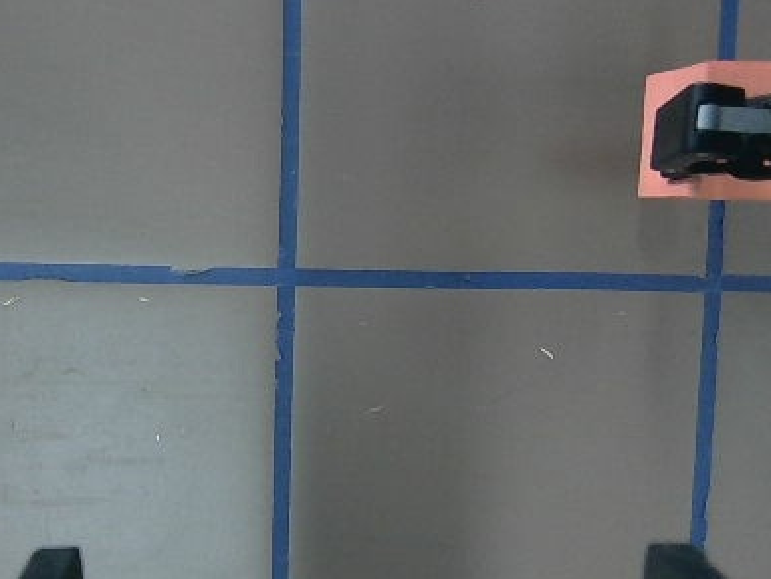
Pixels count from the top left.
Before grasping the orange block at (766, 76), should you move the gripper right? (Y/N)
Y
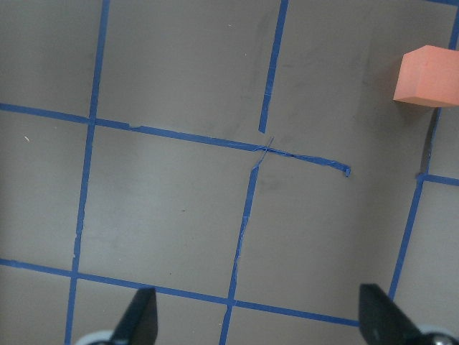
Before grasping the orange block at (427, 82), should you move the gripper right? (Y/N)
Y
